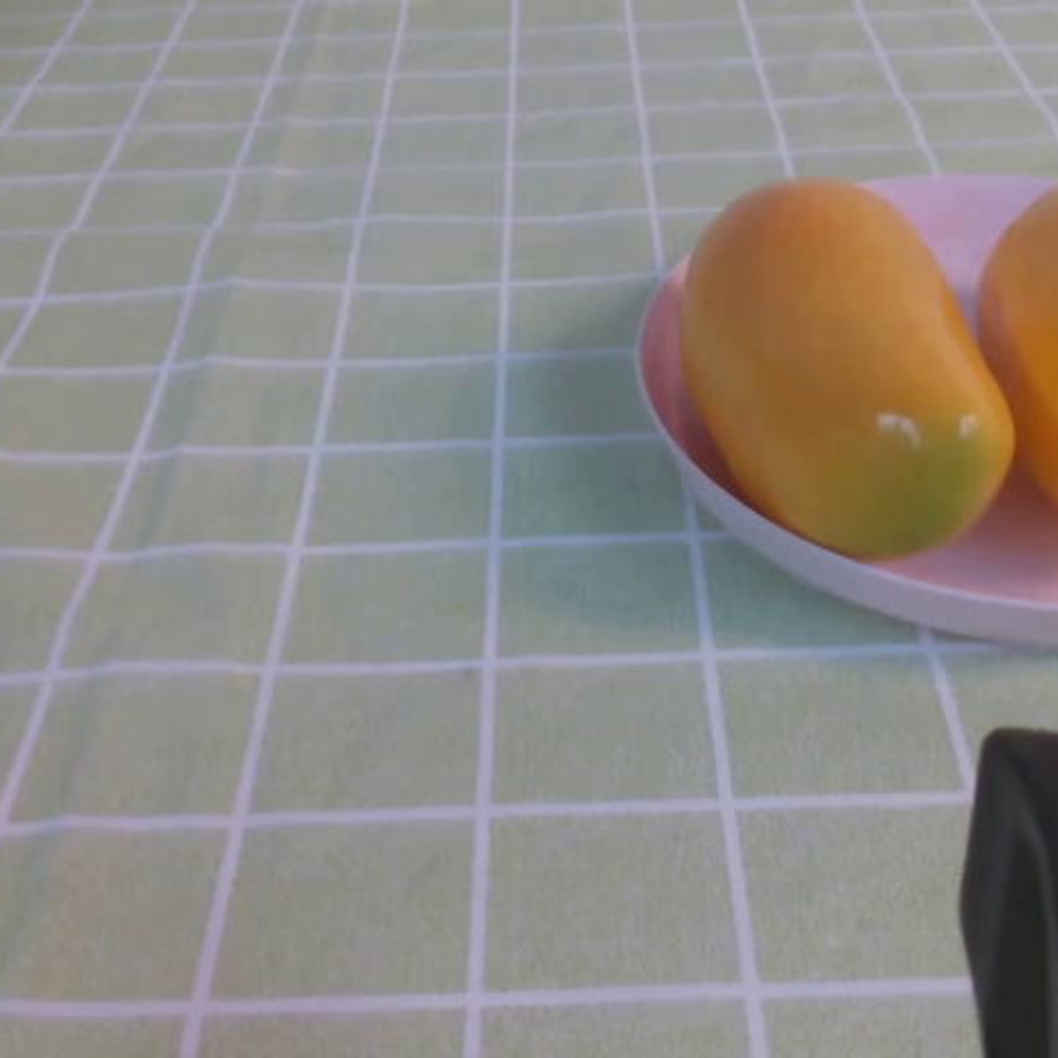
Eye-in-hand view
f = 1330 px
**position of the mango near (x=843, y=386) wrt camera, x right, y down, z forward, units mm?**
(56, -33, 272)

